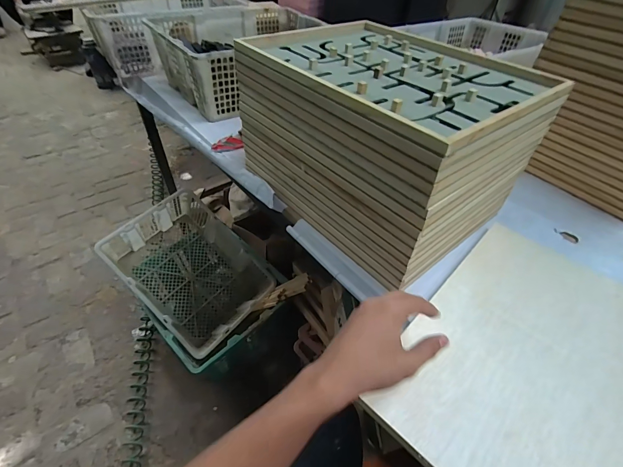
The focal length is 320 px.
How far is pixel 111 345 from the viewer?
118.4cm

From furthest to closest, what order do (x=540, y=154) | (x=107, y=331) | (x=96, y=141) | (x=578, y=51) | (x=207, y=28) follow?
(x=96, y=141) → (x=107, y=331) → (x=207, y=28) → (x=540, y=154) → (x=578, y=51)

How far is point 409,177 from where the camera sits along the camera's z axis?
35.2 cm

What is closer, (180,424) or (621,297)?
(621,297)

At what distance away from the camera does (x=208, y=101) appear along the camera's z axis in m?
0.79

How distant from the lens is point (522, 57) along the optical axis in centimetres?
77.8

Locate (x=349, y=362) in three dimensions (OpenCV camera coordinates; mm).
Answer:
(32, 109, 274)

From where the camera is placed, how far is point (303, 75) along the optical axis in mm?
422

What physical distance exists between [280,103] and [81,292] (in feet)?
4.44

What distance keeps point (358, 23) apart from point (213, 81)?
1.148 ft

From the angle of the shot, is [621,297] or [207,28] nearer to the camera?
[621,297]

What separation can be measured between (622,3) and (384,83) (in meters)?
0.44

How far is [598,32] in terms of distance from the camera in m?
0.56

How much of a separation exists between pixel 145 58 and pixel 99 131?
177.5 centimetres

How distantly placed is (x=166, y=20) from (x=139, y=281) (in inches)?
32.74

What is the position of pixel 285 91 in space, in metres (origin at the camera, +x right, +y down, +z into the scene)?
(-0.037, -0.205, 0.466)

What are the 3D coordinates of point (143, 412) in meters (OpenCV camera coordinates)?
(-0.532, 0.566, 1.022)

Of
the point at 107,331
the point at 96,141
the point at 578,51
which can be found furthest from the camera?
the point at 96,141

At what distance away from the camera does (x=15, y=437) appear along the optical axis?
0.98 metres

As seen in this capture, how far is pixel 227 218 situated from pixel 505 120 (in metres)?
1.30

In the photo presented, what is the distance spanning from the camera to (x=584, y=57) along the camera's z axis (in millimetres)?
589

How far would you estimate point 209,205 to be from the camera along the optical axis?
5.206ft

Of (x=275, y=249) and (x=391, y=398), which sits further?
(x=275, y=249)
